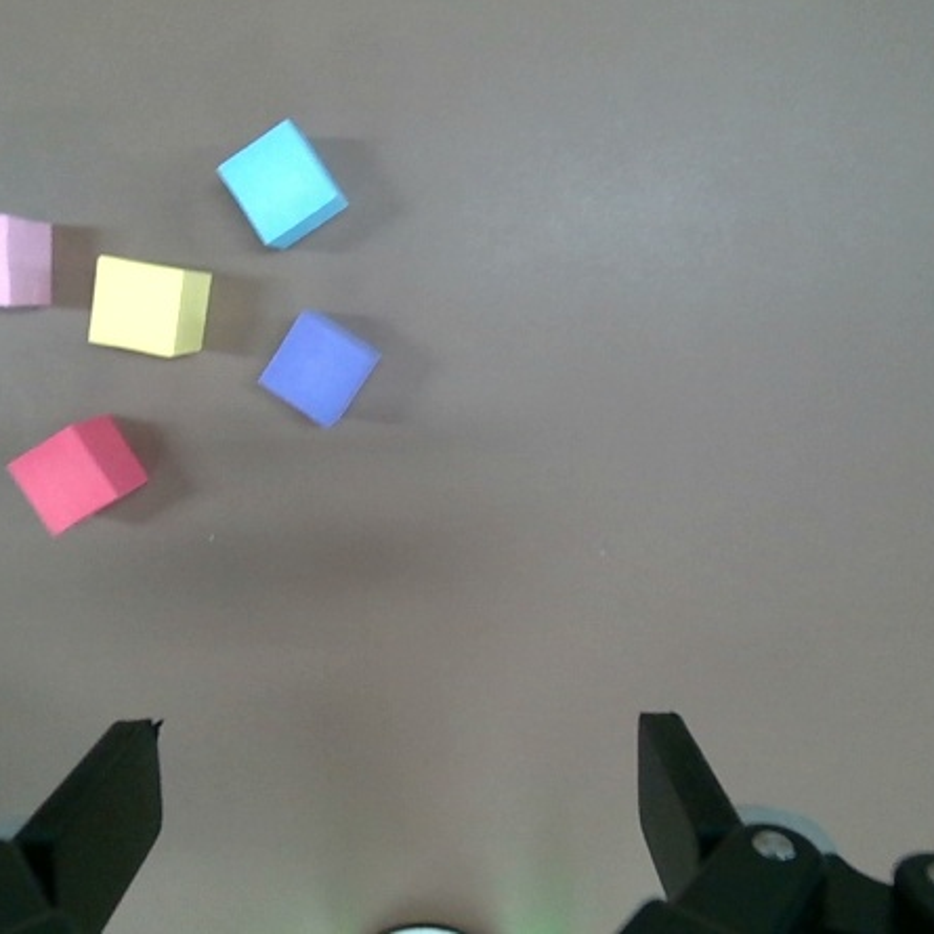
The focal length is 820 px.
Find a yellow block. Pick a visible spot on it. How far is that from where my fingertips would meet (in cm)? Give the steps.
Where the fingertips would meet: pixel (400, 729), depth ≈ 16.4 cm
Yellow block: pixel (147, 309), depth ≈ 56.2 cm
Ahead = object depth - fingertip depth = 56.2 - 16.4 = 39.8 cm
Right of the fingertips ≈ -20.1 cm
Down from the fingertips ≈ -14.6 cm
Total distance = sqrt(ahead^2 + right^2 + down^2) = sqrt(39.8^2 + (-20.1)^2 + (-14.6)^2) = 46.9 cm
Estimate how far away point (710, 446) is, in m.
0.627
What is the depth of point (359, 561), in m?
0.653
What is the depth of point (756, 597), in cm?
64.6
